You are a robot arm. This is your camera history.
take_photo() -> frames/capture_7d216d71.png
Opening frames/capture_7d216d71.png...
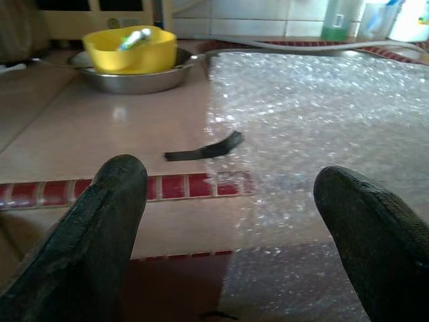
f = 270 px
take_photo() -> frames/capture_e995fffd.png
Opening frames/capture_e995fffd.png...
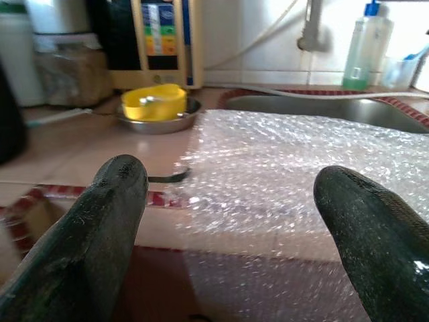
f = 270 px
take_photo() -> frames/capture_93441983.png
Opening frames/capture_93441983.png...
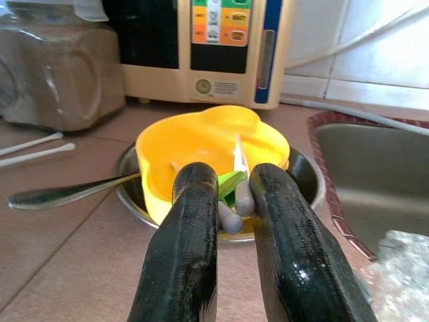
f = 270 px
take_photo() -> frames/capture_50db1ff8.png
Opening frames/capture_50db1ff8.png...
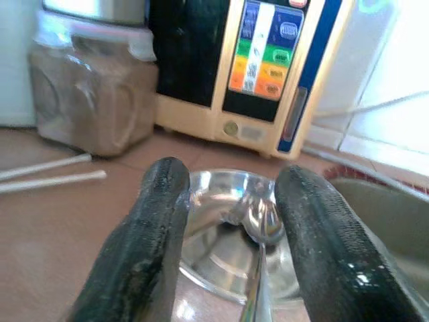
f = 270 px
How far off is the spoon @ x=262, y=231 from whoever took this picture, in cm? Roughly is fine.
25 cm
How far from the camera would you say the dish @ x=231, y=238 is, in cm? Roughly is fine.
25 cm
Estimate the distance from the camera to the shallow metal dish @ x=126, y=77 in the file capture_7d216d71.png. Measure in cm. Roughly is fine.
31 cm
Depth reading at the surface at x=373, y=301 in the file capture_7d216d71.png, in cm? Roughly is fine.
7 cm
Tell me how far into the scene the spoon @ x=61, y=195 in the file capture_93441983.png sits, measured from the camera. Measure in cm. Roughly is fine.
18 cm
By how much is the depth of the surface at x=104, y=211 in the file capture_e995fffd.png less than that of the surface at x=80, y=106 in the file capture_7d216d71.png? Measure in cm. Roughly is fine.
24 cm
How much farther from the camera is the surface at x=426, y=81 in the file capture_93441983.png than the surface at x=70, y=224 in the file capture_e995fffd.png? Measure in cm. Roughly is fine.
40 cm
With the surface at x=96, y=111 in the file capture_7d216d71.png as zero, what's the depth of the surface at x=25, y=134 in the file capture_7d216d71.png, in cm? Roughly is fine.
-5 cm
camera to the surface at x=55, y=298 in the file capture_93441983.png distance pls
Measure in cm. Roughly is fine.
15 cm
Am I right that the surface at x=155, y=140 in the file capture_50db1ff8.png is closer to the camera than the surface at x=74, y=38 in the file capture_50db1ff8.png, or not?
nope
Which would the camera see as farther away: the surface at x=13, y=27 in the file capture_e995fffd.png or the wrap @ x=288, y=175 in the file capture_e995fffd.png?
the surface at x=13, y=27 in the file capture_e995fffd.png
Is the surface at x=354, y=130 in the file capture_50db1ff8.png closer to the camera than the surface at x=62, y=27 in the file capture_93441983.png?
nope
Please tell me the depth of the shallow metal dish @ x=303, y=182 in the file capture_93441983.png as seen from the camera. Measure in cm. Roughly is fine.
23 cm
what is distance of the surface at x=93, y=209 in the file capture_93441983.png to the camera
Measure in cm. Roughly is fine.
21 cm
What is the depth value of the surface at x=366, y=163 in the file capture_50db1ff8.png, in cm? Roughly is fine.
49 cm
